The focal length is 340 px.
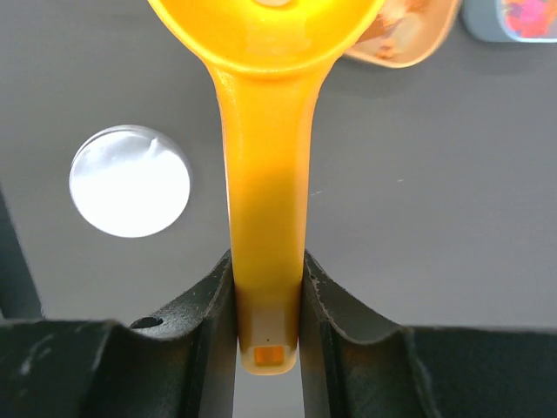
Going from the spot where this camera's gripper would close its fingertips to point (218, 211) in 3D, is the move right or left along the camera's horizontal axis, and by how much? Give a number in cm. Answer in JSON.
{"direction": "left", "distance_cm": 4.7}

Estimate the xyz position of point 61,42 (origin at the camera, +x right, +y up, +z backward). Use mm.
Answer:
(-138, 107, -213)

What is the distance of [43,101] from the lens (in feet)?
0.733

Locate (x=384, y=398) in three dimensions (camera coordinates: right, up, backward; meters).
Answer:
(0.013, -0.022, -0.040)

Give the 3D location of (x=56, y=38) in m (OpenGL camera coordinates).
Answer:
(-0.140, 0.109, -0.212)

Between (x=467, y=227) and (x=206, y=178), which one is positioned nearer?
(x=206, y=178)

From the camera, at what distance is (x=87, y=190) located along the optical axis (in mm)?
243

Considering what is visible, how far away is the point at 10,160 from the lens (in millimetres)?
232

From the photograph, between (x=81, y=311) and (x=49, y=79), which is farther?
(x=81, y=311)

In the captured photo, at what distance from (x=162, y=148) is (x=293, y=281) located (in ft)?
0.580

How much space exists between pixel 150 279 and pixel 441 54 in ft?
1.037

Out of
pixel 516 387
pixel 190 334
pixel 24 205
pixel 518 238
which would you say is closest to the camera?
pixel 516 387

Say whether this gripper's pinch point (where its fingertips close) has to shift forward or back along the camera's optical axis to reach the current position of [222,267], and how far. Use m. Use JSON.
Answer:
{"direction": "back", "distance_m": 0.031}

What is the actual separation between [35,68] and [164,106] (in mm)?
81

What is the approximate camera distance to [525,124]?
34.1 cm

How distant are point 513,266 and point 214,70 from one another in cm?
48.2

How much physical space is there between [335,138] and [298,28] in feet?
0.716

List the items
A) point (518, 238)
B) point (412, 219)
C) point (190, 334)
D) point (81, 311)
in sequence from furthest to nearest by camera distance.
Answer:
point (518, 238)
point (412, 219)
point (81, 311)
point (190, 334)

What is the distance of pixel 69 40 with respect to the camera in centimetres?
21.4

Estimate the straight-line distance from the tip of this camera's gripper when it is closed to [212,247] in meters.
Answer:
0.163

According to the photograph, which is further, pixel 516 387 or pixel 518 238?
pixel 518 238

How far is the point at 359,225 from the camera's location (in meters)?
0.336

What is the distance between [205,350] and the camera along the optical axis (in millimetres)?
66

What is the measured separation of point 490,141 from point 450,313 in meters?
0.222

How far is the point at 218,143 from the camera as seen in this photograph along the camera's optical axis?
26.6cm

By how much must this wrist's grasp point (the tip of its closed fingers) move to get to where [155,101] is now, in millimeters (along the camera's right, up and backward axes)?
(-84, 99, -93)

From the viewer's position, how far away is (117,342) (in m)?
0.037
